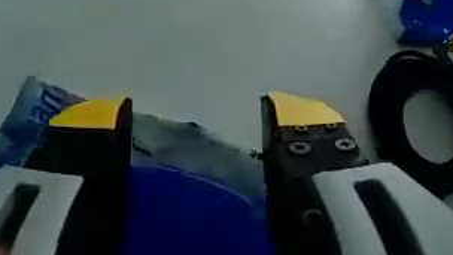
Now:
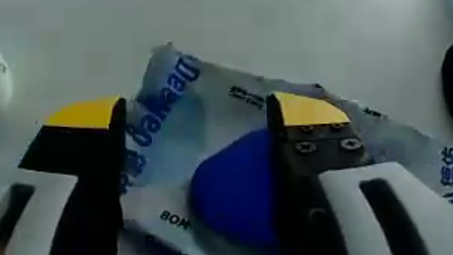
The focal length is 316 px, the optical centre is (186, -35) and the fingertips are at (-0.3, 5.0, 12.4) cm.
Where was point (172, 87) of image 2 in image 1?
[37, 119]
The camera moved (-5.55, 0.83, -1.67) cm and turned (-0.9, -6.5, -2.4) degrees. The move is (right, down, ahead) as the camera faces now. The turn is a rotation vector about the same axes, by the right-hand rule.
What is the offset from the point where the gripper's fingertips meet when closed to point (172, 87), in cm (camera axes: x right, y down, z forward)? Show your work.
Same point in image 1: (37, 119)
Lens distortion: too large to triangulate
Depth ≈ 16.9 cm
Right of the camera ≈ -0.8 cm
Down from the camera ≈ 6.8 cm
Offset = (right, down, depth) - fingertips = (-0.8, 6.8, 16.9) - (-0.3, 5.0, 12.4) = (-0.5, 1.8, 4.5) cm
Between the fingers? no
